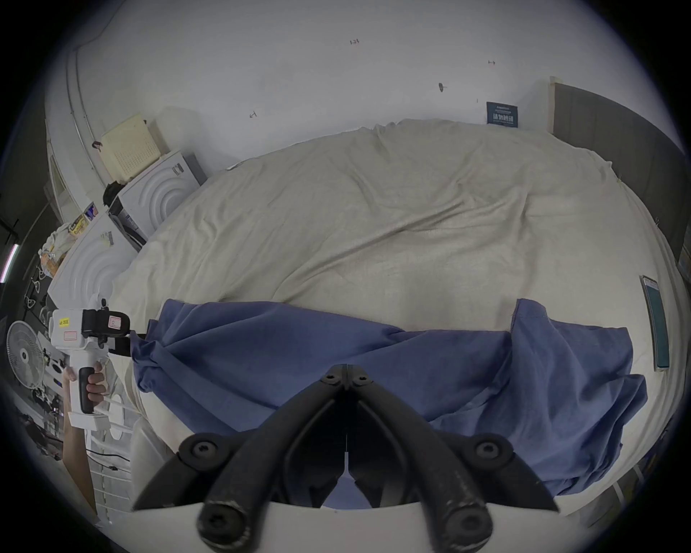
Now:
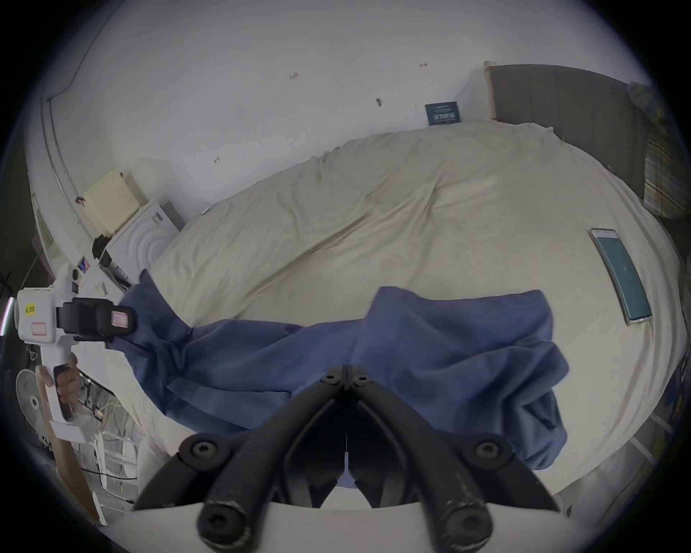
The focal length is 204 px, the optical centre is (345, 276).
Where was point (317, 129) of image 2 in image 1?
[370, 100]
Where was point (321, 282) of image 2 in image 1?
[418, 272]
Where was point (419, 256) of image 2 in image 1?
[525, 265]
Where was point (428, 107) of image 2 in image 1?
[489, 104]
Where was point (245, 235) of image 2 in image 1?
[292, 196]
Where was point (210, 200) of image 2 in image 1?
[238, 157]
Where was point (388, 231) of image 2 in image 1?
[489, 228]
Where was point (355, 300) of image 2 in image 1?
[465, 304]
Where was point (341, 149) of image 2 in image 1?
[398, 126]
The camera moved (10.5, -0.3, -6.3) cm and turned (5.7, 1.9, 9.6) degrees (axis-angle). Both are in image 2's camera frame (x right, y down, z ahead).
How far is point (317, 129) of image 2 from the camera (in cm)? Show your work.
In image 1: (370, 100)
Lens distortion: too large to triangulate
Depth by eye: about 86.3 cm
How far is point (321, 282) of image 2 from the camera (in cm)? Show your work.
In image 1: (418, 272)
Lens distortion: small
Corrected for the turn = (418, 272) rotated by (-5.7, -1.9, -9.6) degrees = (411, 281)
Parallax in x = 411 - 321 = 90 px
Pixels from centre = 411 - 345 = 66 px
Depth = (focal length * move right - pixels from centre * move ahead) / parallax = (204 * 10.5 - 66 * (-6.3)) / 90 = (2142 - (-415.8)) / 90 = 2557.8 / 90 = 28.4 cm
